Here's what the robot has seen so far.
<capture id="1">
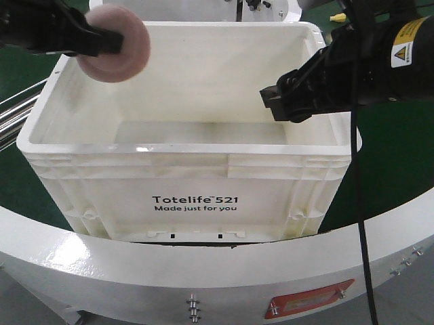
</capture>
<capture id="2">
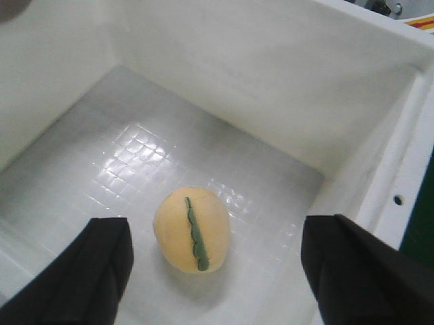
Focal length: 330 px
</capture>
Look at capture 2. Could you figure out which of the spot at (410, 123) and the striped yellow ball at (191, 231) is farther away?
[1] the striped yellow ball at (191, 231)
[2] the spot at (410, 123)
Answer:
1
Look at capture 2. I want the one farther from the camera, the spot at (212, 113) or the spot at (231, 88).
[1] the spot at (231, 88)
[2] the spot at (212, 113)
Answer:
2
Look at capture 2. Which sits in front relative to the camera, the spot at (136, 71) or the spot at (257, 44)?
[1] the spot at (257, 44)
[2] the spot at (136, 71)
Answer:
1
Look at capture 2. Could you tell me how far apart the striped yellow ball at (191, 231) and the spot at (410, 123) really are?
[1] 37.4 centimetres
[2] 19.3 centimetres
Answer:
2
